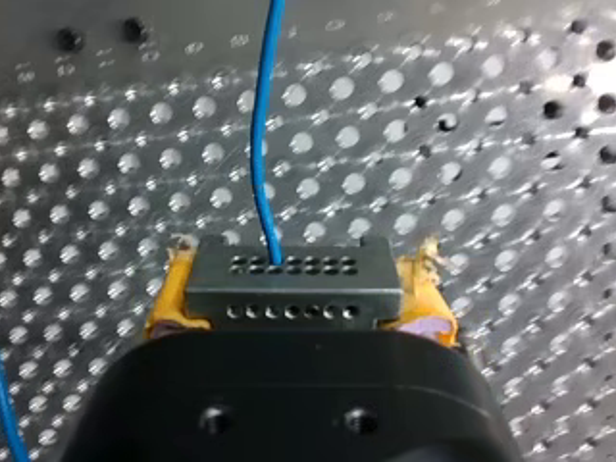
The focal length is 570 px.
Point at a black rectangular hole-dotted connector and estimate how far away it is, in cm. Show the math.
Pixel: (333, 289)
Edge pixels: (189, 282), (399, 282)
Size in the image = 399 − 189 = 210 px
Physical size ≈ 4.3 cm
Depth = focal length × physical size ÷ size in the image = 570 × 4.3 ÷ 210 = 11.7 cm
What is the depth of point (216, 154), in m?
0.256
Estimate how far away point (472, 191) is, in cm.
24.2
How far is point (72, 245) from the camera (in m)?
0.280
